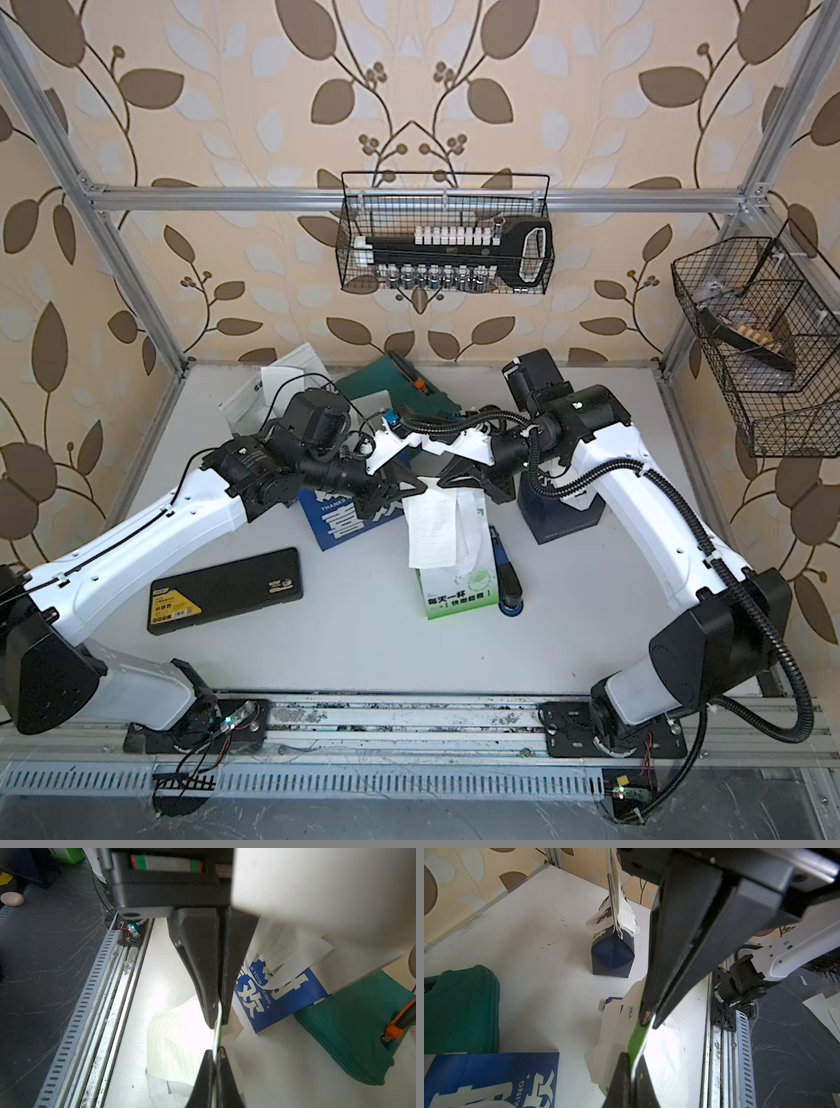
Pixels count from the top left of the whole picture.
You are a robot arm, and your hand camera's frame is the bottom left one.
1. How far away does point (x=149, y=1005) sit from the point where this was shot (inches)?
Approximately 14.9 inches.
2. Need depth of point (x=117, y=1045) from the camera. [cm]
Approximately 33.9 centimetres.
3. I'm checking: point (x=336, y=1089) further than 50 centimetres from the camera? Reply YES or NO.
NO.
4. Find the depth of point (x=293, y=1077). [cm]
Approximately 32.0 centimetres.
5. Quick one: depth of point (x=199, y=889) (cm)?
Approximately 8.4 centimetres.
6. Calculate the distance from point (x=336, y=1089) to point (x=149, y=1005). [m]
Approximately 0.463 metres.
